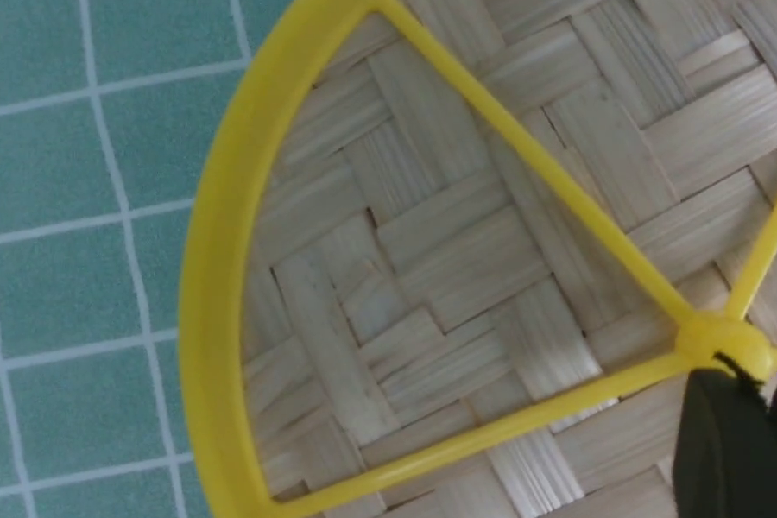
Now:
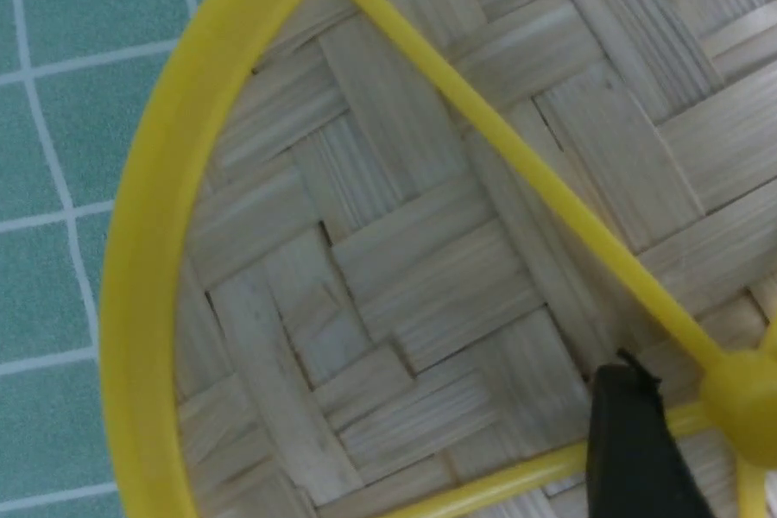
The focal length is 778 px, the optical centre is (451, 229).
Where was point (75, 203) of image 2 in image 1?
[131, 206]
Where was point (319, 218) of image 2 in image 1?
[366, 206]
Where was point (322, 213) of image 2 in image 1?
[369, 201]
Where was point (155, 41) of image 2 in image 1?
[207, 65]
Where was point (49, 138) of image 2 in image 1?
[111, 148]
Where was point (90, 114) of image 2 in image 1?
[147, 127]
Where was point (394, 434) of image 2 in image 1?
[427, 383]
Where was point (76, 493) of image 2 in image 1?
[124, 467]
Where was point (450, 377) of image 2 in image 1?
[474, 335]
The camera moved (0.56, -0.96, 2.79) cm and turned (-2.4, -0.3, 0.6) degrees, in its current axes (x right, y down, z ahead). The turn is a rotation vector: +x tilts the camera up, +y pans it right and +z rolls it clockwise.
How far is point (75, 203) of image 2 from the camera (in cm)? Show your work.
Match in image 1: (131, 206)
Lens distortion: small
With the camera's turn undone = (131, 206) rotated by (2.4, 0.3, -0.6) degrees = (135, 177)
Shift in x = 135 - 75 = 60 px
Pixels from centre = 135 - 451 = -316 px
Depth = (focal length · move right - pixels from centre · move ahead) / shift = (778 · 0.56 - (-316) · 2.79) / 60 = (435.68 - (-881.64)) / 60 = 1317.32 / 60 = 22.0 cm
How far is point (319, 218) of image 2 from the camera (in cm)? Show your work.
Match in image 1: (366, 206)
Lens distortion: small
With the camera's turn undone = (366, 206) rotated by (2.4, 0.3, -0.6) degrees = (370, 174)
Shift in x = 370 - 319 = 51 px
Pixels from centre = 370 - 451 = -81 px
Depth = (focal length · move right - pixels from centre · move ahead) / shift = (778 · 0.56 - (-81) · 2.79) / 51 = (435.68 - (-225.99)) / 51 = 661.67 / 51 = 13.0 cm
